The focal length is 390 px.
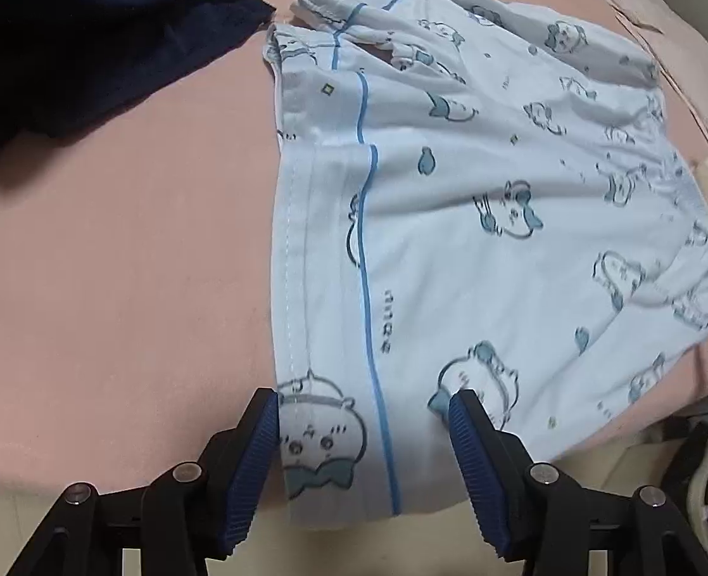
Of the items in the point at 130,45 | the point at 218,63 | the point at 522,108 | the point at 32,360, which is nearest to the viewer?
the point at 32,360

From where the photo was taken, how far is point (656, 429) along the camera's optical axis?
71.5 centimetres

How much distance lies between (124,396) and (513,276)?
16.2 cm

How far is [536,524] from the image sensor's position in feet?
0.209

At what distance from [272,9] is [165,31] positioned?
6.8cm

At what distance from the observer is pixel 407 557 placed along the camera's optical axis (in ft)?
1.684

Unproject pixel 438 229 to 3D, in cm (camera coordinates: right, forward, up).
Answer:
(3.5, 15.8, 2.4)

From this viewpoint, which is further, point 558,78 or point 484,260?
point 558,78

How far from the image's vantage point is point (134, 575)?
10.0cm

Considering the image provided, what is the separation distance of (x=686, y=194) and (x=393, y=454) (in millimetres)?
312

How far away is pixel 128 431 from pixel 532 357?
15.9cm

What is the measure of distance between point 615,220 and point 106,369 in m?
0.266

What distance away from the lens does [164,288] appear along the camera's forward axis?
13.4 cm

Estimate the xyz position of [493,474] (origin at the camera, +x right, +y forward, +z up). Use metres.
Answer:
(0.032, 0.078, -0.043)

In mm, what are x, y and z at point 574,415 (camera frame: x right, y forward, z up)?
(101, 151, -58)

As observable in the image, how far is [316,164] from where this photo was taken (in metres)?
0.148

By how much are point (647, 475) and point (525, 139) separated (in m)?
0.757

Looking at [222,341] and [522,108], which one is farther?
[522,108]

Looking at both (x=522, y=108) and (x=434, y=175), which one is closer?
(x=434, y=175)

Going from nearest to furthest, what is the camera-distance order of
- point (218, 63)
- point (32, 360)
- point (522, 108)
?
point (32, 360)
point (218, 63)
point (522, 108)

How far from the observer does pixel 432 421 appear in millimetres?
133

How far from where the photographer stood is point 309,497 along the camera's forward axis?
11.7 centimetres

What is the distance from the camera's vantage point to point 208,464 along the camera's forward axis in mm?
82
